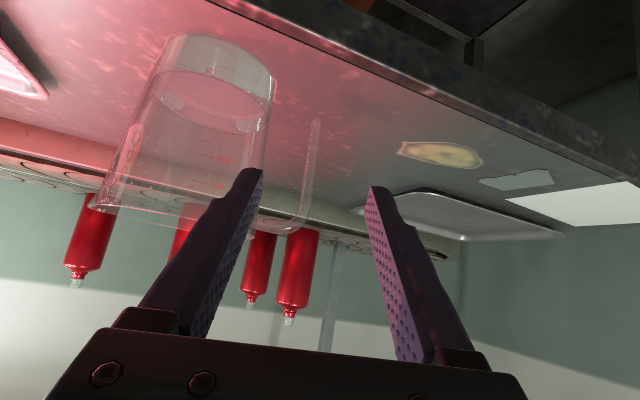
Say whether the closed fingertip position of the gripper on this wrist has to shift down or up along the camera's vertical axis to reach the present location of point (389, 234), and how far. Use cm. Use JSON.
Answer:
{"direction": "down", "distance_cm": 1.8}

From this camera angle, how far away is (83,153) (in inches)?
22.16

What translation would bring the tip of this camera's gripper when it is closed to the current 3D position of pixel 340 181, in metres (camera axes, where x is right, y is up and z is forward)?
(0.039, 0.028, 0.392)

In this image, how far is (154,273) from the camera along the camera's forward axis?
1.171 metres

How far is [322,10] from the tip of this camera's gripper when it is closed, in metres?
0.151

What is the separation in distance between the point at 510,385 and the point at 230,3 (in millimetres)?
248

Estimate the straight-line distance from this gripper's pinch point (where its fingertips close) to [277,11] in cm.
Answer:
13.9

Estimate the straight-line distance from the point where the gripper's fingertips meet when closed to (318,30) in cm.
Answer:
13.4

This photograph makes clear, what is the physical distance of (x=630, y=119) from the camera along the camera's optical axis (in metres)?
1.176

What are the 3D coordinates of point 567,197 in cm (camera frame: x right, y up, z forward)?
(35.3, 0.4, 45.3)

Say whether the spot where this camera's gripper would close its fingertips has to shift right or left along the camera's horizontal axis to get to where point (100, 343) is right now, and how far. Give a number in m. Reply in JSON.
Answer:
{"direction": "left", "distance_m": 0.036}

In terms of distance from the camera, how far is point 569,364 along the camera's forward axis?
3.828 feet

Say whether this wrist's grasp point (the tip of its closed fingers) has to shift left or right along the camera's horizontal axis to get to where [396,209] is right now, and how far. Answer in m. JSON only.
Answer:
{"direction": "right", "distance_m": 0.038}

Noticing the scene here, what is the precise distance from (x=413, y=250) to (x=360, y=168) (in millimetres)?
372

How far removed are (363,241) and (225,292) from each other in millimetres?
674

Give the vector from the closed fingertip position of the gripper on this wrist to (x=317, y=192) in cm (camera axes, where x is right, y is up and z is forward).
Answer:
(-0.3, 1.1, 49.2)

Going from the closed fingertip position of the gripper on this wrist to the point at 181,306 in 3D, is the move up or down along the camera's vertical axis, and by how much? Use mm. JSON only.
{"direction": "down", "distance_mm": 30}

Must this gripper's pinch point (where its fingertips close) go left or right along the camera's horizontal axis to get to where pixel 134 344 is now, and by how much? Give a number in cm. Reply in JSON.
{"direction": "left", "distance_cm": 3.0}

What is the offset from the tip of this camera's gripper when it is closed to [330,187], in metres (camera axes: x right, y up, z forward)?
(0.023, 0.020, 0.439)

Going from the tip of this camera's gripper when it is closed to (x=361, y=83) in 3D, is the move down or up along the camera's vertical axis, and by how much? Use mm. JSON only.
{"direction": "up", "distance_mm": 97}
